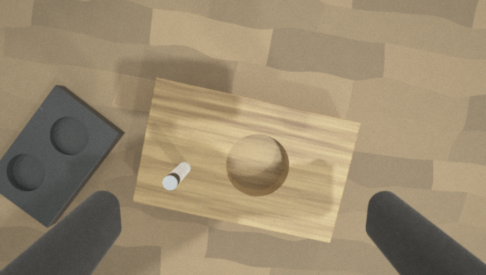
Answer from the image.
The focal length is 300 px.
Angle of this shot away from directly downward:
5°
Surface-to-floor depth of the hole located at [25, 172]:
0.6 cm
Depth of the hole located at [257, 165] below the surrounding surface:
1.5 cm
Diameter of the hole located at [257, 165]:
3.8 cm
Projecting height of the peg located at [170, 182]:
3.6 cm
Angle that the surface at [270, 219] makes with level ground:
0°
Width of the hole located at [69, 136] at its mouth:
2.6 cm
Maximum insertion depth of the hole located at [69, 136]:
0.4 cm
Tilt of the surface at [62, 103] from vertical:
90°
